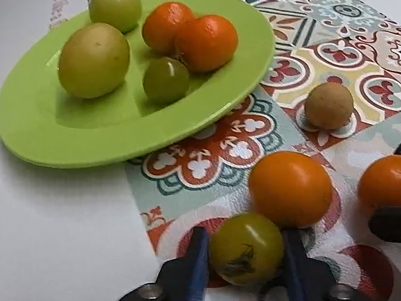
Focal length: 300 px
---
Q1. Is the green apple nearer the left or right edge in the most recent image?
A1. left

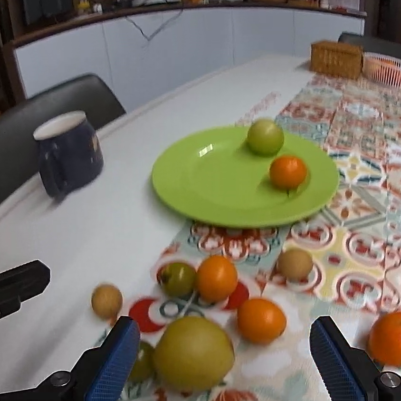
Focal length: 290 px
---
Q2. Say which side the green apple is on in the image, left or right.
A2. right

